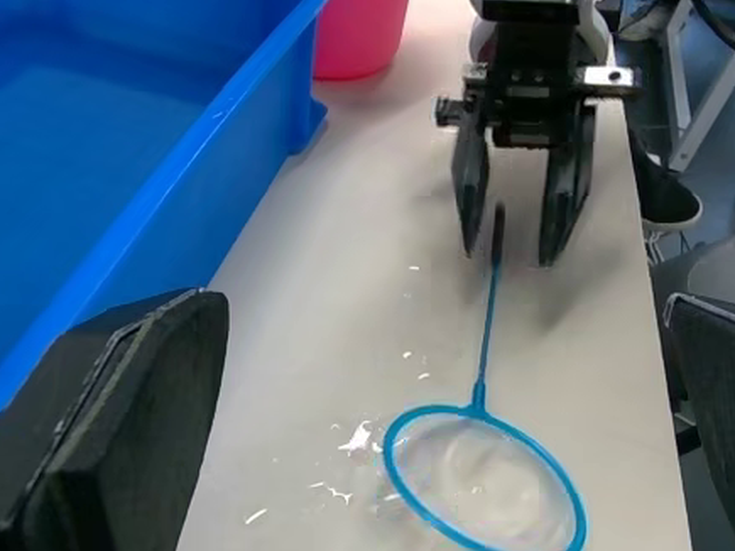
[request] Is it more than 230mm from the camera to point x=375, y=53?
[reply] yes
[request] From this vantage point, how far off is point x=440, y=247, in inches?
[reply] 12.4
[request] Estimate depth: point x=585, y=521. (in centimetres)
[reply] 22.4
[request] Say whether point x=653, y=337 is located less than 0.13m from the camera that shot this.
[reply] no
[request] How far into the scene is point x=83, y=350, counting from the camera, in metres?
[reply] 0.073
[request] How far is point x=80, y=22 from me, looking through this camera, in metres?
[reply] 0.367
